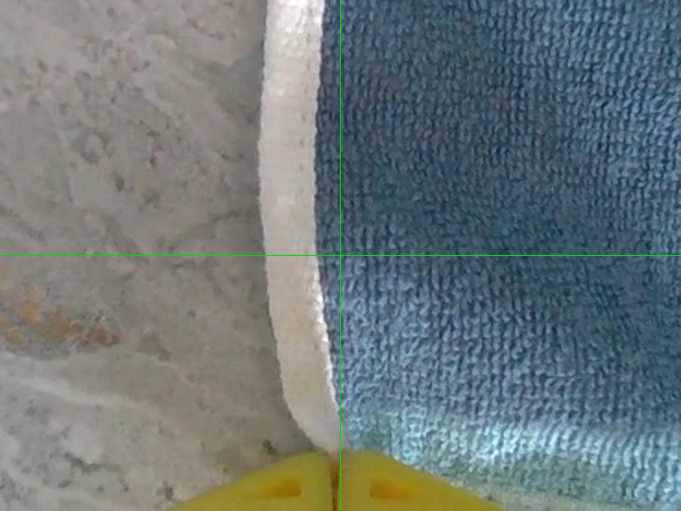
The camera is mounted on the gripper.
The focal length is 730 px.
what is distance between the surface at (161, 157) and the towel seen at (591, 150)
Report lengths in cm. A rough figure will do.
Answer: 5
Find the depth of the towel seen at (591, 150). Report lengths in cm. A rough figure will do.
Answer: 9
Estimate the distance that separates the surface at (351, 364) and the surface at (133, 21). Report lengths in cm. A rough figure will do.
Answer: 5
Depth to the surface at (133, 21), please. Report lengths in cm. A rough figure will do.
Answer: 8
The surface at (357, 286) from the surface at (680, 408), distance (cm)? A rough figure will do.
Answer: 5
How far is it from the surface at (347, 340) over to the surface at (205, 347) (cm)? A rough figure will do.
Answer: 2
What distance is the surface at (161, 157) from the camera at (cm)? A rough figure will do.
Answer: 9
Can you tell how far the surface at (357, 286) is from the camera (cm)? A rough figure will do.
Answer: 9
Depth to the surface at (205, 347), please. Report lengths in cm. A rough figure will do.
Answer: 9
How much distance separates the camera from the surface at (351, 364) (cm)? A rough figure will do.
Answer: 9
